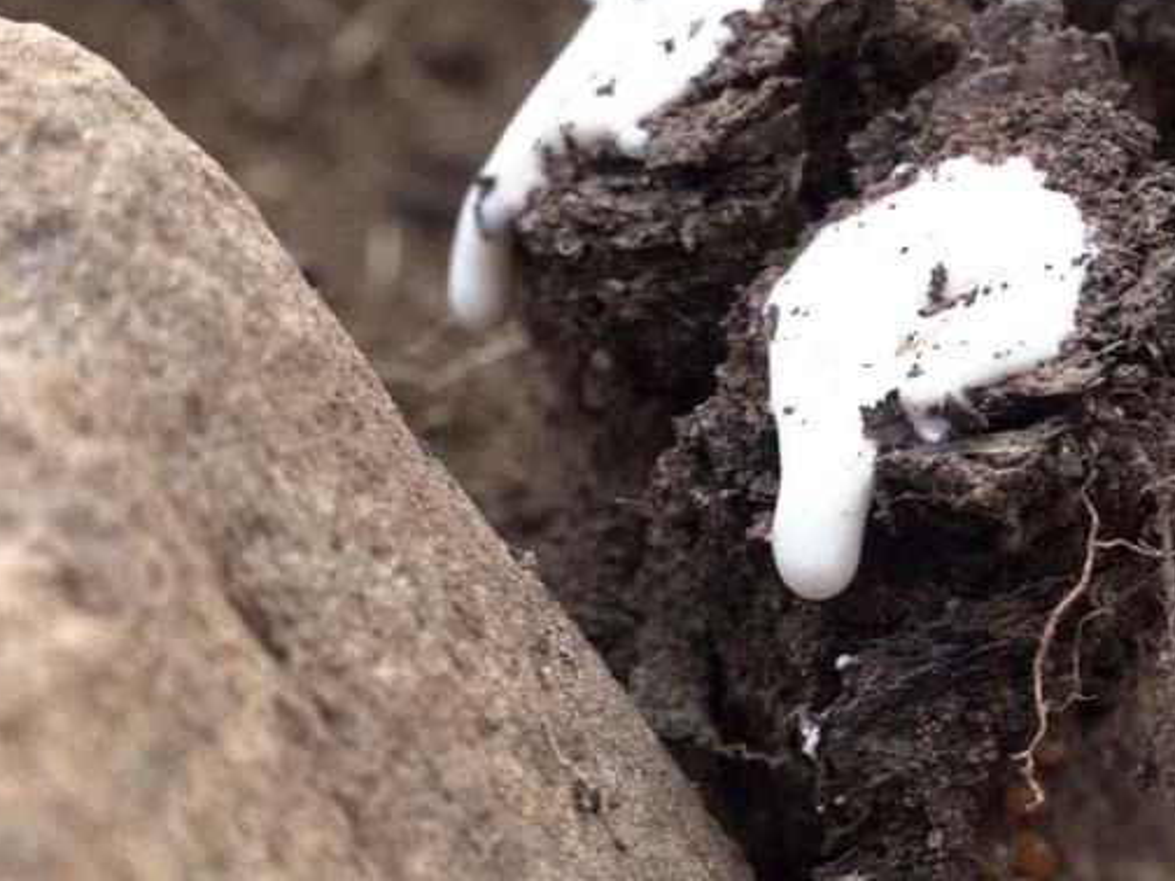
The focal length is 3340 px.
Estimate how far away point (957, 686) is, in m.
0.17
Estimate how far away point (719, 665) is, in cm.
18.3
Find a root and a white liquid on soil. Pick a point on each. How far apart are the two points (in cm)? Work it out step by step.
Root: pixel (1099, 611), depth ≈ 16.7 cm
White liquid on soil: pixel (908, 334), depth ≈ 16.4 cm
Offset across the image ≈ 1.7 cm
Depth offset = 16.7 - 16.4 = 0.3 cm
Straight-line distance = √(offset across the image² + depth offset²) = √(1.7² + 0.3²) = 1.7 cm
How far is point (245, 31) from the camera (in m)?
0.30
